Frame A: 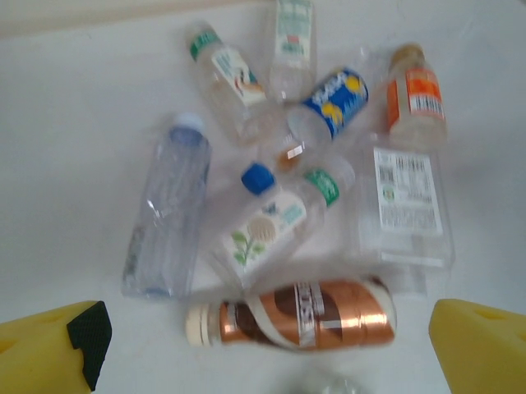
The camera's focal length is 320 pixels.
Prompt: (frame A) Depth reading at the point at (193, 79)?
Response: Maybe 0.40 m.

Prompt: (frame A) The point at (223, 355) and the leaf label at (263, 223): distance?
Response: Best guess: 0.12 m.

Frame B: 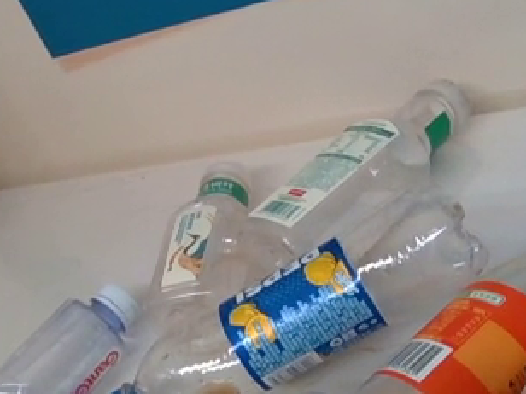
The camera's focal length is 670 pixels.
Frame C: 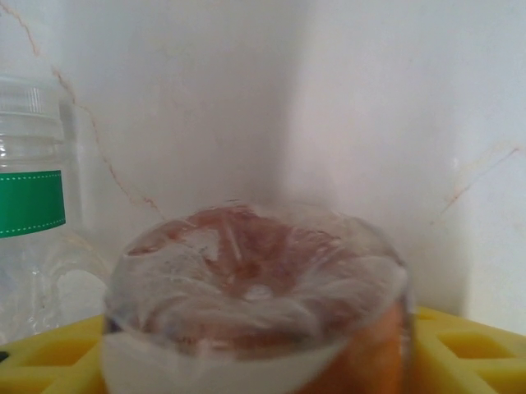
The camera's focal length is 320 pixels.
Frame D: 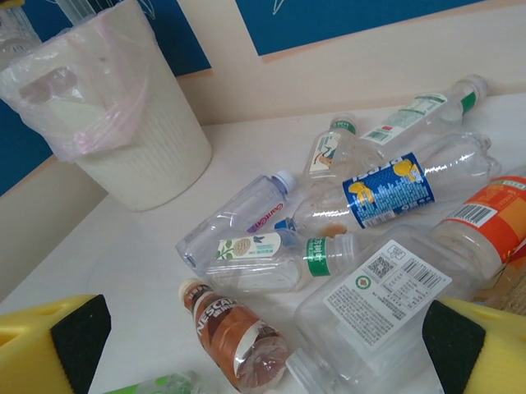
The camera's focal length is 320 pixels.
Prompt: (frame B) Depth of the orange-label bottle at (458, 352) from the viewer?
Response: 0.31 m, roughly.

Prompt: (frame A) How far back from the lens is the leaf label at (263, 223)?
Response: Maybe 0.27 m.

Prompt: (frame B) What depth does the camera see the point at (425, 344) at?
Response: About 0.32 m from the camera.

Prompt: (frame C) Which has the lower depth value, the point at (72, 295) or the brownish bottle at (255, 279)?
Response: The brownish bottle at (255, 279) is in front.

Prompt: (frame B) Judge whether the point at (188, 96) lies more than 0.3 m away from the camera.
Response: Yes

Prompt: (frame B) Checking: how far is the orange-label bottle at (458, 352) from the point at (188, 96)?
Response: That's roughly 0.38 m.

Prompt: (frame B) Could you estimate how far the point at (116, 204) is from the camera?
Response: Depth: 0.63 m.

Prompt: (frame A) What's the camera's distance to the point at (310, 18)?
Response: 0.38 m from the camera.

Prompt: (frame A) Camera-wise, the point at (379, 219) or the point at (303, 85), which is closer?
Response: It looks like the point at (379, 219) is nearer.

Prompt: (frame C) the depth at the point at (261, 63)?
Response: It's about 0.10 m away.

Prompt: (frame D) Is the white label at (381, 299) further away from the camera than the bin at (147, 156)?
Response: No

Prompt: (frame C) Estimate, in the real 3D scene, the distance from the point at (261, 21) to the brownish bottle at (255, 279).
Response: I get 0.07 m.

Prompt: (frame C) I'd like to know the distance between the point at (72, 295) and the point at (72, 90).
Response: ~0.09 m

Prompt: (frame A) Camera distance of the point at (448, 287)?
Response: Estimated at 0.32 m.

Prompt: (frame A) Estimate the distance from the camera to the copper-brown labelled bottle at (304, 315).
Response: It's roughly 0.24 m from the lens.

